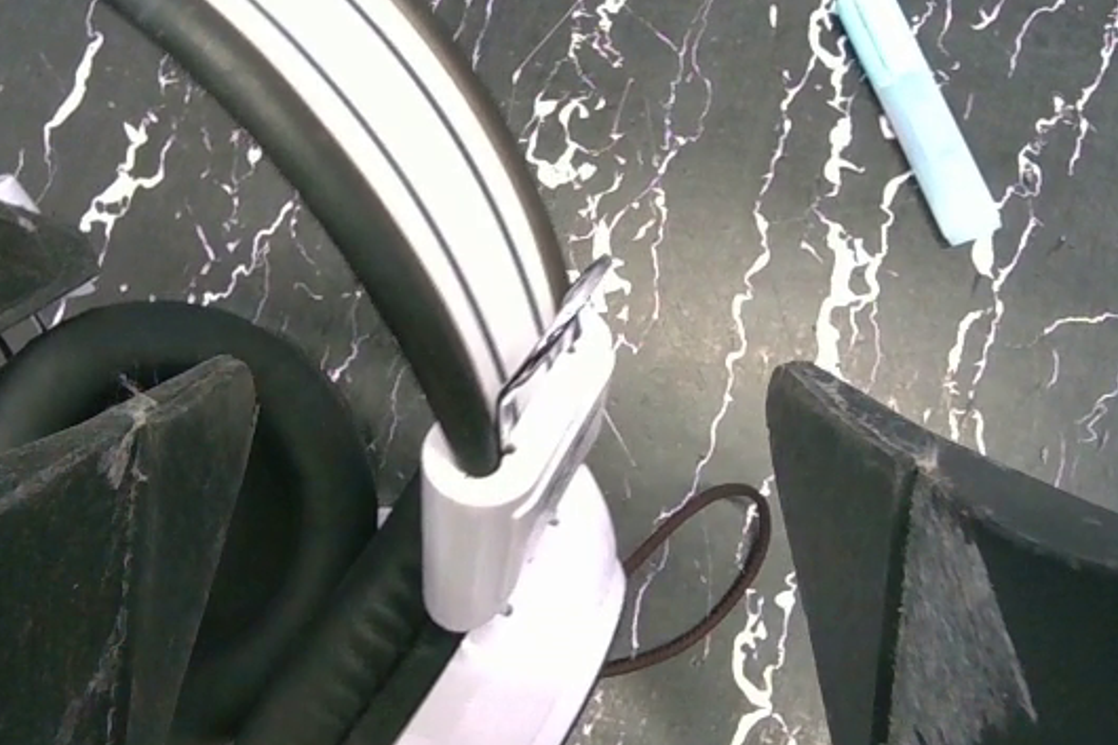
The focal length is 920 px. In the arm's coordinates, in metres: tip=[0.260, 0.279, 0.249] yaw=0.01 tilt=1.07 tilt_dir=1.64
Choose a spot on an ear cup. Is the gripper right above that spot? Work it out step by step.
Ear cup: pixel (121, 347)
Spot straight below the gripper: (506, 379)
Offset right in the image ≈ -0.095 m
Offset up in the image ≈ 0.013 m
Image right, in the arm's axes = (cos(yaw), sin(yaw)) = (cos(0.01), sin(0.01)) = (1.000, 0.010)
Image up, in the arm's axes = (-sin(yaw), cos(yaw)) = (-0.010, 1.000)
Move = offset right × image right + offset up × image up = -0.095 × (1.000, 0.010) + 0.013 × (-0.010, 1.000) = (-0.095, 0.012) m
Goal = tip + move = (0.260, 0.279) + (-0.095, 0.012) = (0.165, 0.291) m
Distance to move = √((-0.095)² + 0.012²) = 0.096 m
Lined up (within 0.02 m)? 0.096 ≥ 0.02, so no
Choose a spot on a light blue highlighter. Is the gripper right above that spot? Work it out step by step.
Light blue highlighter: pixel (865, 9)
Spot straight below the gripper: (506, 379)
Offset right in the image ≈ 0.121 m
Offset up in the image ≈ 0.171 m
Image right, in the arm's axes = (cos(yaw), sin(yaw)) = (cos(0.01), sin(0.01)) = (1.000, 0.010)
Image up, in the arm's axes = (-sin(yaw), cos(yaw)) = (-0.010, 1.000)
Move = offset right × image right + offset up × image up = 0.121 × (1.000, 0.010) + 0.171 × (-0.010, 1.000) = (0.119, 0.172) m
Goal = tip + move = (0.260, 0.279) + (0.119, 0.172) = (0.379, 0.451) m
Distance to move = √(0.119² + 0.172²) = 0.209 m
Lined up (within 0.02 m)? 0.209 ≥ 0.02, so no
